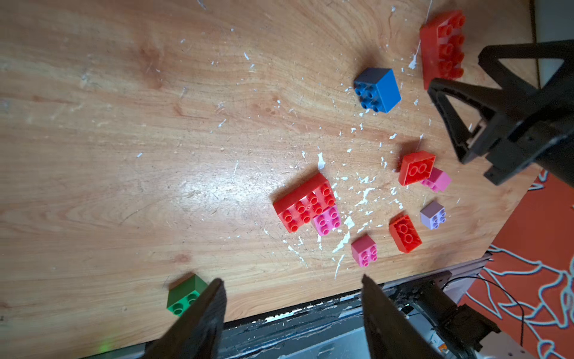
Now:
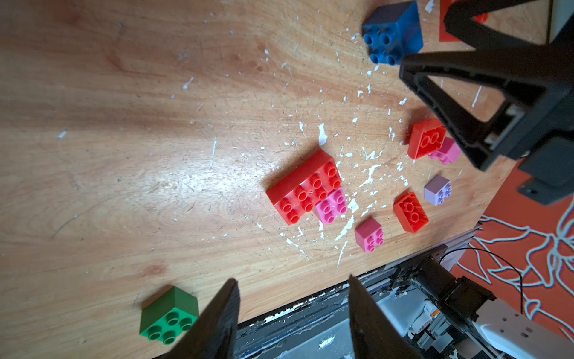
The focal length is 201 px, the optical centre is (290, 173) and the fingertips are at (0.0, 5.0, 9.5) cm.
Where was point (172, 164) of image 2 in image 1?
[205, 178]
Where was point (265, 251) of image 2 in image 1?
[270, 254]
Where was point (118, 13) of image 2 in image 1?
[184, 81]
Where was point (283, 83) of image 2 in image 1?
[290, 123]
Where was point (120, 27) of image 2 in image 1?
[184, 89]
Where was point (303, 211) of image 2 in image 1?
[302, 222]
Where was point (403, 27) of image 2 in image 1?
[381, 87]
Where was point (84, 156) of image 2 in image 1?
[149, 170]
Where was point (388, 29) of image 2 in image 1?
[371, 87]
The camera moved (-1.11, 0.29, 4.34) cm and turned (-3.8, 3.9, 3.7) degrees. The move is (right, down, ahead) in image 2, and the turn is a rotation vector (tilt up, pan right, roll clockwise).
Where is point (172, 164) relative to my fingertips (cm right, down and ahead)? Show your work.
Match in image 1: (205, 178)
Lens distortion: small
With the camera's turn undone = (205, 178) rotated by (3.8, -3.9, -3.7) degrees = (188, 171)
Disparity in x = 188 - 172 = 16 px
Pixels from centre = 188 - 290 = -102 px
Depth = (focal length · move right - pixels from centre · move ahead) / disparity = (201 · (-1.11) - (-102) · 4.34) / 16 = (-223.11 - (-442.68)) / 16 = 219.57 / 16 = 13.7 cm
Right of the camera = (x - centre x) · depth / focal length = (172 - 290) · 13.7 / 201 = -8.0 cm
Down from the camera = (y - centre y) · depth / focal length = (164 - 173) · 13.7 / 201 = -0.6 cm
From the fingertips = (right, down, depth) - fingertips = (-8.0, -0.6, 13.7) - (0.0, 5.0, 9.5) = (-8.0, -5.6, 4.2) cm
Between the fingers? no
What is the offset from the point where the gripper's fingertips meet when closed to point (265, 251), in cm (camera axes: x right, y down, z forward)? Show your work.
Match in image 1: (270, 254)
Lens distortion: small, but non-square pixels can throw off triangulation
Depth ≈ 21.2 cm
Right of the camera ≈ -2.6 cm
Down from the camera ≈ 7.7 cm
From the fingertips = (right, down, depth) - fingertips = (-2.6, 7.7, 21.2) - (0.0, 5.0, 9.5) = (-2.6, 2.7, 11.7) cm
Between the fingers? no
